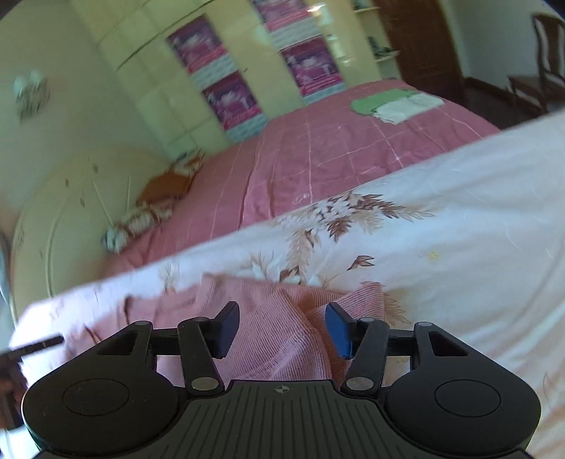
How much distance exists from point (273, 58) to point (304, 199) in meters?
1.705

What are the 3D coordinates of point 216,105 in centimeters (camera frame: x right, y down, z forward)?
(-58.8, -122.9, 204.4)

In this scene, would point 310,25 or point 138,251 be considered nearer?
point 138,251

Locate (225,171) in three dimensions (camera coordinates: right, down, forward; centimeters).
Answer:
(-34.6, -44.1, 152.1)

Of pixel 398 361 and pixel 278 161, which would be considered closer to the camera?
pixel 398 361

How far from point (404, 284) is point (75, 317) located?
635 millimetres

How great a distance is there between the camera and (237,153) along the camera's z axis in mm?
1671

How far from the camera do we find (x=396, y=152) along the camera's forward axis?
0.786 m

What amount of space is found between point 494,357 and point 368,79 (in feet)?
7.861

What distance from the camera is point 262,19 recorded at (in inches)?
60.60

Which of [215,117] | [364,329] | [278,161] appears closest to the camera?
[364,329]

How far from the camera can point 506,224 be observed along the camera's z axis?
0.176 metres

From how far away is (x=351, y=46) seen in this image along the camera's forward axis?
169.8cm

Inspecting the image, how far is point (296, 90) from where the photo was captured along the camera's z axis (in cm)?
197.4

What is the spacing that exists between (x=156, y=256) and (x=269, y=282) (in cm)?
106.0

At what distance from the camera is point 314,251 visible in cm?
27.0

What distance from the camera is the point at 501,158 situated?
0.222 metres

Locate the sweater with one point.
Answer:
[275,317]
